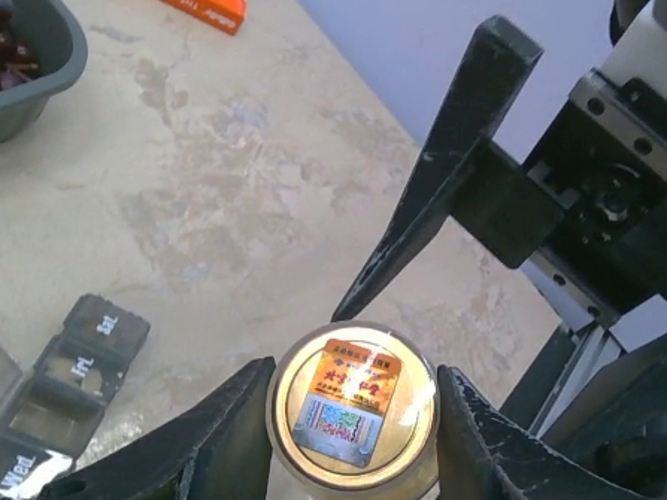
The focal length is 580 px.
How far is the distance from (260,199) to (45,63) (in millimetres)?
170

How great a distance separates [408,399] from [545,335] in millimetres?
528

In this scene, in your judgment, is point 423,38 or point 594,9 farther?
point 423,38

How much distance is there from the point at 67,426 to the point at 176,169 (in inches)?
8.66

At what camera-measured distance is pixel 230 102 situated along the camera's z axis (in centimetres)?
53.5

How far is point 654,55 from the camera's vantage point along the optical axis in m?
0.17

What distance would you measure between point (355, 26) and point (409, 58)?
0.09 m

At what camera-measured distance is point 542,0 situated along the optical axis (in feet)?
2.02

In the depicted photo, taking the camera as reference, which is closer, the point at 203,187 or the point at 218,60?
the point at 203,187

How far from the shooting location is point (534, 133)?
0.65 meters

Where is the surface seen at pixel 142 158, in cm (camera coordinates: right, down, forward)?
(-13.6, -6.5, 43.7)

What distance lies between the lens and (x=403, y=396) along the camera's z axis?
125mm

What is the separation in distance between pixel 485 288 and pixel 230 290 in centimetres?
29.2

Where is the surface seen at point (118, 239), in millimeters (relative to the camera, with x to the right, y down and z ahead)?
(-136, -6, 384)

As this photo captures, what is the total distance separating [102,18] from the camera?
0.51 meters

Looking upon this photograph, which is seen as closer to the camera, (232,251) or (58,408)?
(58,408)

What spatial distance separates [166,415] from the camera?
0.33 metres

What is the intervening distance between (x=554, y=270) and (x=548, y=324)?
0.41m

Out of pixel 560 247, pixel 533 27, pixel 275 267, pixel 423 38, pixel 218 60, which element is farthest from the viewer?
pixel 423 38

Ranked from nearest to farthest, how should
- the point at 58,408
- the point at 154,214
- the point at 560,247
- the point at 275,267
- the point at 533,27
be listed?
the point at 560,247, the point at 58,408, the point at 154,214, the point at 275,267, the point at 533,27

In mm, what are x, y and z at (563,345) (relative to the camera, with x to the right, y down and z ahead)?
(254, 105, 617)

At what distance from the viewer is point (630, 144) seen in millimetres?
180

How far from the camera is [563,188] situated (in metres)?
0.21
